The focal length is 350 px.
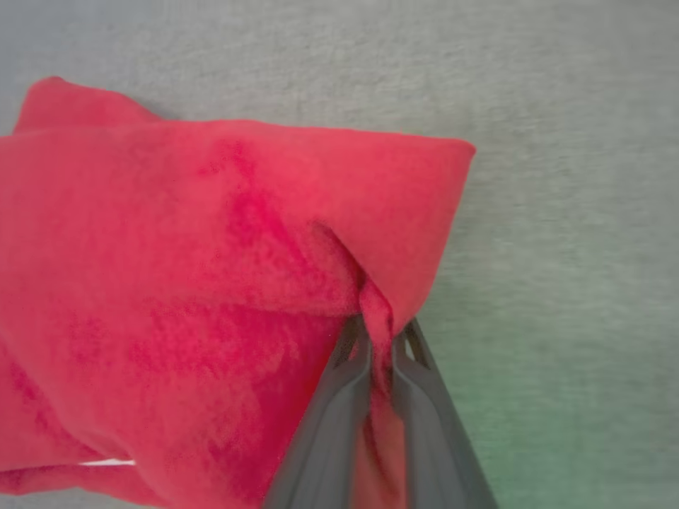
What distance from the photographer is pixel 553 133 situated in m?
0.124

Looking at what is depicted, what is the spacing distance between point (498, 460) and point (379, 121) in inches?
5.22

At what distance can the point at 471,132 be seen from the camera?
0.132 meters

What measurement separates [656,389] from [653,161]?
0.080 meters

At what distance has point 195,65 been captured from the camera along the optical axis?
0.175 metres

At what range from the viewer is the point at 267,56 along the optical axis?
165mm

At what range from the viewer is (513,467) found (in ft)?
0.355

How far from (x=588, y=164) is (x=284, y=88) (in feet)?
0.420

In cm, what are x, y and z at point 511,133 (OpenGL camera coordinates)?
(6.6, 4.7, -12.8)

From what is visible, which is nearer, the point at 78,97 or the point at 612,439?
the point at 612,439

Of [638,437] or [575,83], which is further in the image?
[575,83]

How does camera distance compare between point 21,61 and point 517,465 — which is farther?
point 21,61

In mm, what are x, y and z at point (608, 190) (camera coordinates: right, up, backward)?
(97, 23, -115)

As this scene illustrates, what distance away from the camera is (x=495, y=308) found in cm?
11.9

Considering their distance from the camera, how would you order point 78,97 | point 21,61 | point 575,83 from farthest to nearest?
point 21,61 > point 78,97 > point 575,83

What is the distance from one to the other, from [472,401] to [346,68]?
143mm

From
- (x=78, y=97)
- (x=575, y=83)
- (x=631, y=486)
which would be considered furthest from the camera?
(x=78, y=97)

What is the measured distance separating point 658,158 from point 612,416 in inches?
3.64

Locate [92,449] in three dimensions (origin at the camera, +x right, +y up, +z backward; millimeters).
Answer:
(-89, -71, -132)

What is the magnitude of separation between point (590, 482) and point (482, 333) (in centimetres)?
5.7

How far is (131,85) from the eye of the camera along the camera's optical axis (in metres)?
0.183

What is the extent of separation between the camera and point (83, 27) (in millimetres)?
208

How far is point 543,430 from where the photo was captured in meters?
0.108
